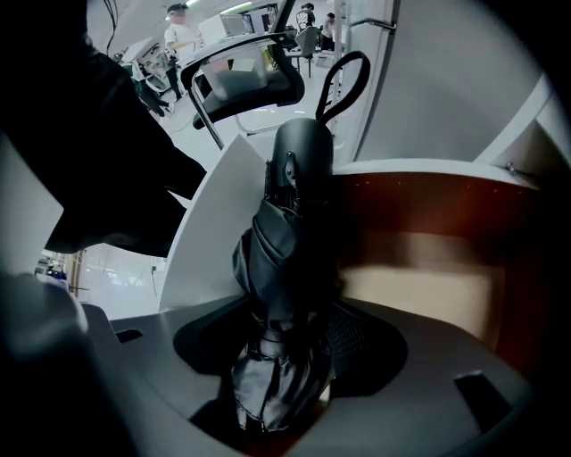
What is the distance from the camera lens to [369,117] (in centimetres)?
26.6

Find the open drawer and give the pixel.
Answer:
(419,214)

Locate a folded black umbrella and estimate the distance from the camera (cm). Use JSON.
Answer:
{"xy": [284, 260], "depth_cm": 7.2}

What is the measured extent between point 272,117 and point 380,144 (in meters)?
0.935

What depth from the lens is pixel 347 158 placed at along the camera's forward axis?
42.6 centimetres

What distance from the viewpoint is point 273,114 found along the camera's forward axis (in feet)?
2.959

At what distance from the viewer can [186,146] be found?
3.502 ft

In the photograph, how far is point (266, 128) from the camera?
34.20 inches

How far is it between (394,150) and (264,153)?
2.483ft

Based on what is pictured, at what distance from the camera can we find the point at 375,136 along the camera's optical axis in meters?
0.311

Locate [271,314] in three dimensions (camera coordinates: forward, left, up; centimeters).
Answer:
(7.5, 0.9, -5.4)

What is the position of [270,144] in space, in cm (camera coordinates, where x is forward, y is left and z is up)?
(84.5, 11.0, 57.6)

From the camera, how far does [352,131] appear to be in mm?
328

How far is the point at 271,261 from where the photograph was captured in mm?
74
